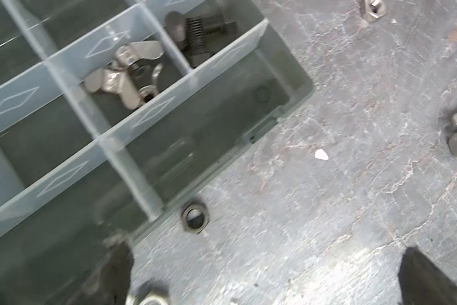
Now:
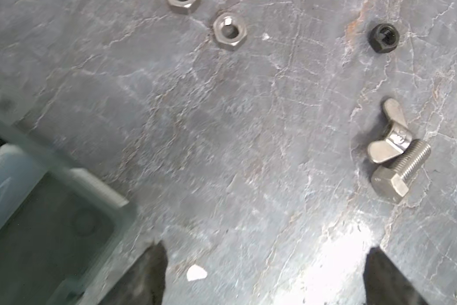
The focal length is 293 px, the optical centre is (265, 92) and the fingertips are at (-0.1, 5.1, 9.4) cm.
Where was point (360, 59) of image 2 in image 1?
[456, 58]
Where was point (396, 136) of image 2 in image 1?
out of view
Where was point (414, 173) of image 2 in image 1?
out of view
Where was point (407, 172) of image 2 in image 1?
out of view
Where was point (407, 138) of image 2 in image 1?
out of view
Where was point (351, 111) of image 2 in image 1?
[442, 90]
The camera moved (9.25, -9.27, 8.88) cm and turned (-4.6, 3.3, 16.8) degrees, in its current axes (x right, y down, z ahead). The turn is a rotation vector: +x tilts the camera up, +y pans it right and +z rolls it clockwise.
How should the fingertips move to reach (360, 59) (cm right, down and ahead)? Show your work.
In image 1: (456, 58)
Lens distortion: small
Without the rotation = (456, 58) rotated by (4.6, -3.3, -16.8) degrees = (416, -15)
Shift in y = -15 - 59 = -74 px
Pixels from centre = -15 - 92 = -107 px
Depth = (focal length × move down - pixels from centre × move ahead) / shift = (293 × (-9.27) - (-107) × 8.88) / (-74) = (-2716.11 - (-950.16)) / (-74) = -1765.95 / (-74) = 23.9 cm
Right of the camera ≈ 7.8 cm
Down from the camera ≈ -2.5 cm
Offset = (right, down, depth) - fingertips = (7.8, -2.5, 23.9) - (-0.1, 5.1, 9.4) = (7.9, -7.6, 14.5) cm
Between the fingers? no
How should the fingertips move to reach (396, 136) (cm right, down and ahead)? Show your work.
In image 1: out of view, so can't triangulate
Depth ≈ 21.7 cm
Right of the camera ≈ 9.7 cm
Down from the camera ≈ 3.1 cm
Offset = (right, down, depth) - fingertips = (9.7, 3.1, 21.7) - (-0.1, 5.1, 9.4) = (9.8, -2.0, 12.3) cm
Between the fingers? no
